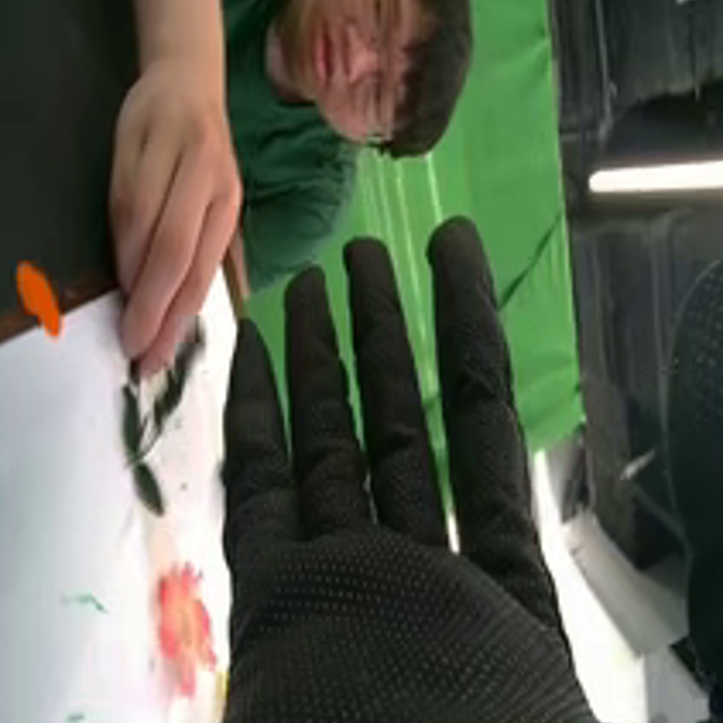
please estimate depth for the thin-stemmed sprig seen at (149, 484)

around 0.23 m

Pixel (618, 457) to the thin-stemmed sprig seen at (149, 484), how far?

around 2.94 m

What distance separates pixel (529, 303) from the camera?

around 1.54 m

